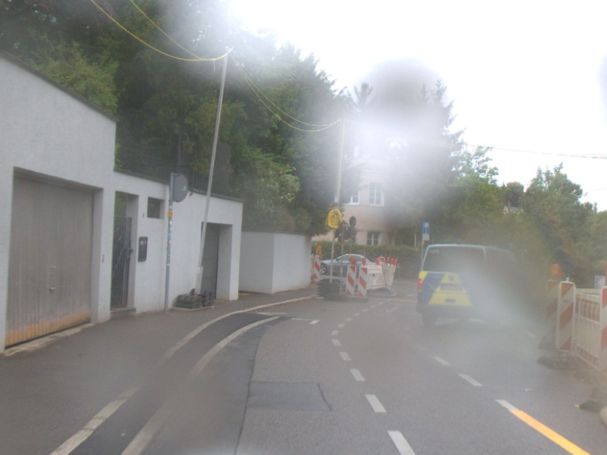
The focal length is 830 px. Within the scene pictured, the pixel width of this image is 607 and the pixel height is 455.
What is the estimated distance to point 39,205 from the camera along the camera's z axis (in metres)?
11.8

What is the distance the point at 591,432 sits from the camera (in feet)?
24.8

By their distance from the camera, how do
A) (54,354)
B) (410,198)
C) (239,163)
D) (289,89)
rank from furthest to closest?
(410,198)
(289,89)
(239,163)
(54,354)

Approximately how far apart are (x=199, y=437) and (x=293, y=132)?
24883 millimetres

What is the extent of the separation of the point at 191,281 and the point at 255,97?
33.2 feet

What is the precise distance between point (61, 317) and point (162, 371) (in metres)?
3.47

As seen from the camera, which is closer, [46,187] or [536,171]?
[46,187]

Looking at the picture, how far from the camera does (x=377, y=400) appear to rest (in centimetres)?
893

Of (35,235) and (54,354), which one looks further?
(35,235)

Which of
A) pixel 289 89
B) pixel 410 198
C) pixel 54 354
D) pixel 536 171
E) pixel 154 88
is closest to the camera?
pixel 54 354

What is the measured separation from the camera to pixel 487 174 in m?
76.6

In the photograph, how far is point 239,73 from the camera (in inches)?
1195

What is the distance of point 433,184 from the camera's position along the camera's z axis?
53380mm

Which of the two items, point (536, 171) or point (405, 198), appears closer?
point (405, 198)

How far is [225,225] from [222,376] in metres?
13.9

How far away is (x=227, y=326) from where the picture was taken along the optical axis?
16.2 m

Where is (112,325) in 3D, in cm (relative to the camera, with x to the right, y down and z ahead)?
(-341, 166, 1475)

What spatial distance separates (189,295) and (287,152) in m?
11.8

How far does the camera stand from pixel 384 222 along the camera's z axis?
184ft

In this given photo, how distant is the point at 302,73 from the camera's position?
3272cm

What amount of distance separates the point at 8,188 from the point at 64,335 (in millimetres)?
3134

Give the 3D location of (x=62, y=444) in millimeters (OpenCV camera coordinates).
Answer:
(-1811, 1550, 6202)

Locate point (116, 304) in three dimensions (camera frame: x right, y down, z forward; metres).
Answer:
(-3.69, 1.46, 16.34)
